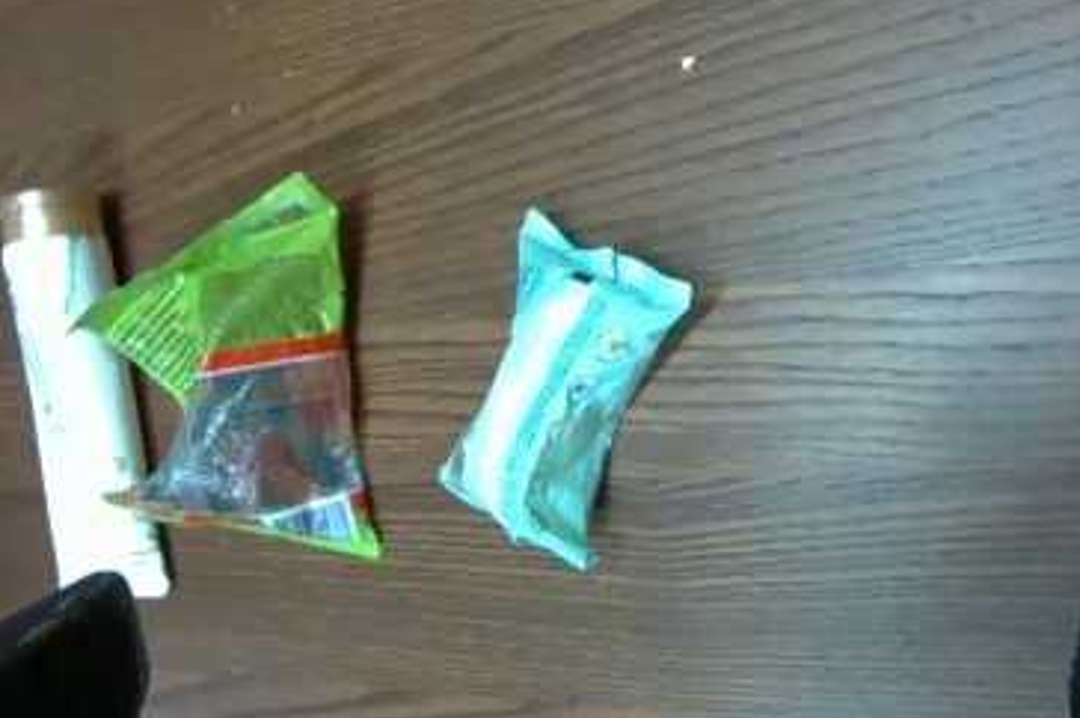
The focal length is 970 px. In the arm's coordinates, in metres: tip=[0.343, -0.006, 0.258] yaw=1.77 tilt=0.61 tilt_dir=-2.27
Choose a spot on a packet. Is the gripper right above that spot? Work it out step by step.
Packet: at (600, 307)
Spot straight below the gripper: (912, 402)
Gap right in the picture ≈ -0.107 m
Gap up in the picture ≈ 0.033 m
Picture right, in the arm's axes = (cos(yaw), sin(yaw)) = (cos(1.77), sin(1.77)) = (-0.198, 0.980)
Picture up, in the arm's axes = (-sin(yaw), cos(yaw)) = (-0.980, -0.198)
Move = gap right × picture right + gap up × picture up = -0.107 × (-0.198, 0.980) + 0.033 × (-0.980, -0.198) = (-0.011, -0.111) m
New position = tip + move = (0.343, -0.006) + (-0.011, -0.111) = (0.332, -0.117) m
Length of the move = √((-0.011)² + (-0.111)²) = 0.112 m
Lined up (within 0.02 m)? 0.112 ≥ 0.02, so no
